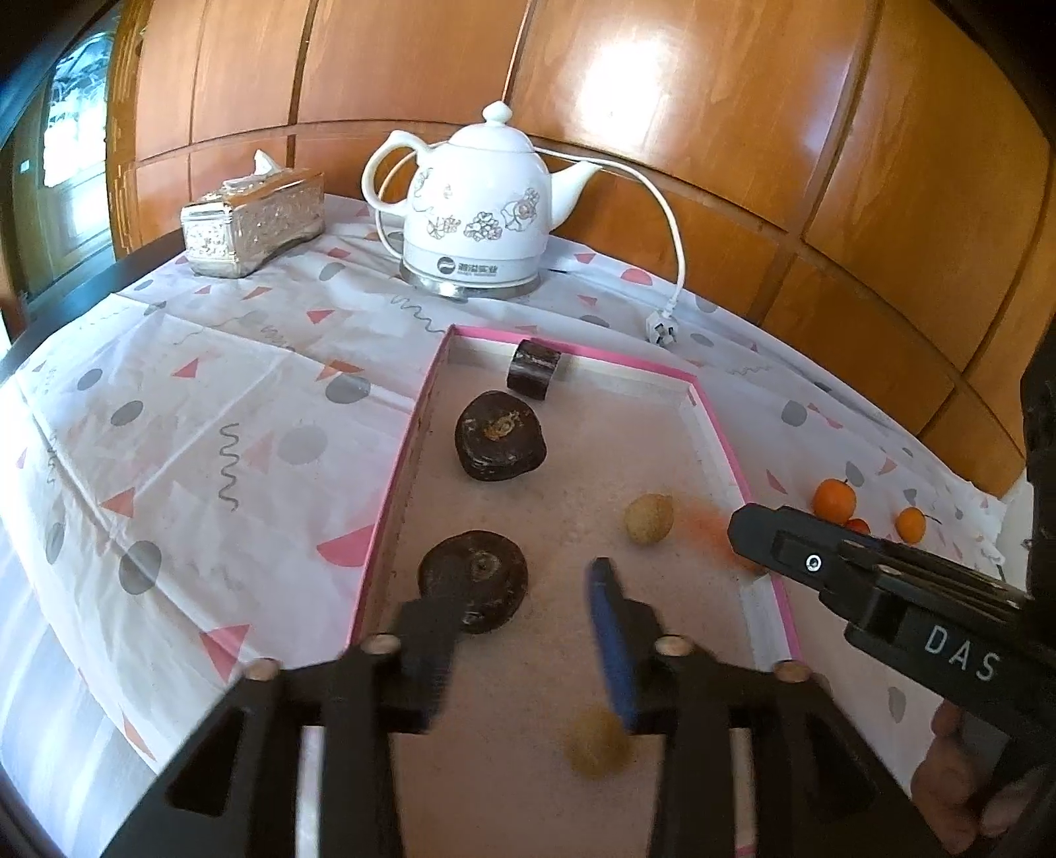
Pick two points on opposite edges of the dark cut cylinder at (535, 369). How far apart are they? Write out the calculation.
Actual span: about 2.8 cm
Edges: (511, 359), (552, 377)
Span in pixels = sqrt((552 - 511)^2 + (377 - 359)^2) = 45 px
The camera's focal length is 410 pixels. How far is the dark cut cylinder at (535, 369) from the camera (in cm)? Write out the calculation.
Distance from the camera = focal length * actual span / span in pixels = 410 * 2.8 / 45 = 25.5 cm
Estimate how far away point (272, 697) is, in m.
0.057
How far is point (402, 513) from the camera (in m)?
0.185
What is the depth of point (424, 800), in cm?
10.3
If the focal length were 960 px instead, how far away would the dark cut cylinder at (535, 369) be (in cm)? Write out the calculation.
Distance from the camera = focal length * actual span / span in pixels = 960 * 2.8 / 45 = 59.7 cm
